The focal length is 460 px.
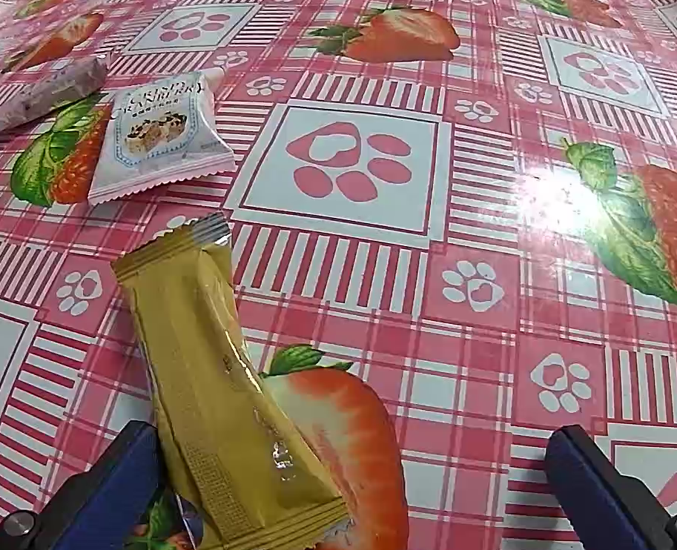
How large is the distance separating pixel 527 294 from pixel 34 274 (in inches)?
6.64

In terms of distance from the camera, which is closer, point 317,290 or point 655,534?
point 655,534

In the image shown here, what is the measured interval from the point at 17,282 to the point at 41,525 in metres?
0.110

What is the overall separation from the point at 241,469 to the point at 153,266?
0.199ft

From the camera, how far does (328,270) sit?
0.137 metres

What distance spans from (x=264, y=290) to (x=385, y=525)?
2.90 inches

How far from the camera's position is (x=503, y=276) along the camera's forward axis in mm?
134

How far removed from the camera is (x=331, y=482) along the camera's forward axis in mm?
94

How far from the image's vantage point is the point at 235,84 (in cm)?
19.9

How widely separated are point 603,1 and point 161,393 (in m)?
0.414

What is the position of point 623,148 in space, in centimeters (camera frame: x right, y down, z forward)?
(12.6, -5.8, 17.1)

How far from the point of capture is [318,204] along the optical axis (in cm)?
15.2

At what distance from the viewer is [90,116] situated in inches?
7.64

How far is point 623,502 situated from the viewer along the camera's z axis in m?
0.067

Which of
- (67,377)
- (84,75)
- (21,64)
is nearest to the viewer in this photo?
(67,377)

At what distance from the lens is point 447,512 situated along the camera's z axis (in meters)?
0.097

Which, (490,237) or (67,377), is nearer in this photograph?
(67,377)

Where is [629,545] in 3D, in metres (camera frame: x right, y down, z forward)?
(0.052, 0.048, 0.059)

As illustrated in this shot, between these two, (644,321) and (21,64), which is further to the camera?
(21,64)

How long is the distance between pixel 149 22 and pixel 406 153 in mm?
219

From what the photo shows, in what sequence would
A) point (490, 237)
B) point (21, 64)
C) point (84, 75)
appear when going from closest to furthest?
point (490, 237) < point (84, 75) < point (21, 64)

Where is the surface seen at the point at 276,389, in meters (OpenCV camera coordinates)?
(-0.016, 0.030, 0.116)

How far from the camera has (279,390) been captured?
116mm
